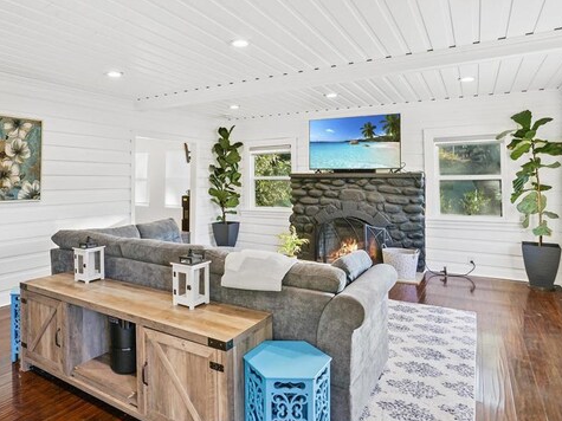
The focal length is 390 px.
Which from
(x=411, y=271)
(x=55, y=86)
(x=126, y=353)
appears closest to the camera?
(x=126, y=353)

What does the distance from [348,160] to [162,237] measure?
10.1 feet

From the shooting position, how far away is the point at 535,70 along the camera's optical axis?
14.3 ft

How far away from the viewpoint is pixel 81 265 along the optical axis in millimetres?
2663

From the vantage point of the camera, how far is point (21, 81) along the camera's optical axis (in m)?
4.05

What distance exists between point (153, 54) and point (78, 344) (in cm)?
253

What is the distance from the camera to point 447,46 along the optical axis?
348 centimetres

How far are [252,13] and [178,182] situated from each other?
613cm

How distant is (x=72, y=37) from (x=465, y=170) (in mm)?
5234

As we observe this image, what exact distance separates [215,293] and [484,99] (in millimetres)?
4910

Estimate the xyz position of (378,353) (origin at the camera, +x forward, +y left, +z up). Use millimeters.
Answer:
(2576, -616, -919)

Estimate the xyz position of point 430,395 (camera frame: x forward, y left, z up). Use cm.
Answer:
(250, -91, -115)

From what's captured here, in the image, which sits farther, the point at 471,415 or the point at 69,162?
the point at 69,162

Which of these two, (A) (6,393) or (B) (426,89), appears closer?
(A) (6,393)

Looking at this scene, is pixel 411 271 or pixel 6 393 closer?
pixel 6 393

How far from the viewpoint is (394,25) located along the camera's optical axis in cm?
300

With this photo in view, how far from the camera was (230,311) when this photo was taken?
213cm

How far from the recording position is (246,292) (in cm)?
223

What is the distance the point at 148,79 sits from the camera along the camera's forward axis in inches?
170

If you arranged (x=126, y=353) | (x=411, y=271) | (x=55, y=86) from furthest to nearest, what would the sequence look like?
(x=411, y=271), (x=55, y=86), (x=126, y=353)

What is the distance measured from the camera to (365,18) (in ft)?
9.38

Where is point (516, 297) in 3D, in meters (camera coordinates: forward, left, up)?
(4.74, -2.67, -1.00)

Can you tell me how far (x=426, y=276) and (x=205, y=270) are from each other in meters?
4.27
